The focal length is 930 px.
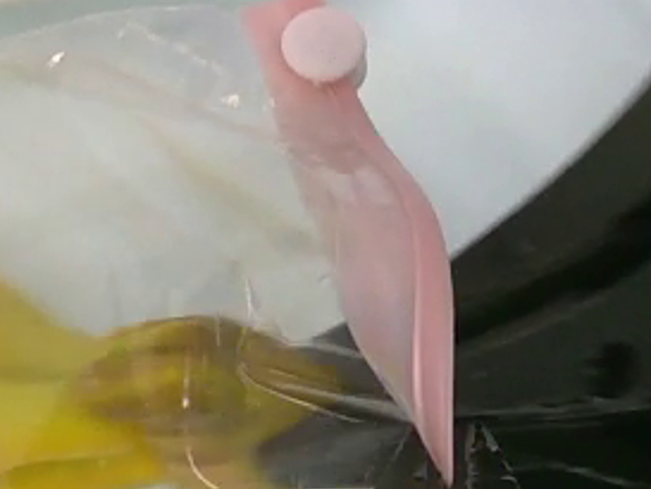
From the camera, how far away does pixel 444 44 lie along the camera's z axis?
379 millimetres

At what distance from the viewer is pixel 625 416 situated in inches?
5.33

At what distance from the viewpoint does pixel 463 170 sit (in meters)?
0.369

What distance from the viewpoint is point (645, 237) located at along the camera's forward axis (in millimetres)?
131

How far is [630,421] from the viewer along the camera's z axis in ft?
0.445

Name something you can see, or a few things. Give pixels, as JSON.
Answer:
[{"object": "zipper", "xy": [394, 268]}, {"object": "bag", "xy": [46, 137]}]

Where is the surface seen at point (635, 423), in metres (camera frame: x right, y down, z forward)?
(0.046, 0.027, 0.136)

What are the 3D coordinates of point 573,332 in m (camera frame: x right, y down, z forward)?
(0.037, 0.013, 0.137)

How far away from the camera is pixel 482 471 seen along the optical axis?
11.8 cm

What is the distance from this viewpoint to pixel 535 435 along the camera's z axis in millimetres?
146

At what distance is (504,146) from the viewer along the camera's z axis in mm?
377

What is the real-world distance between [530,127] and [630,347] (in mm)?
264
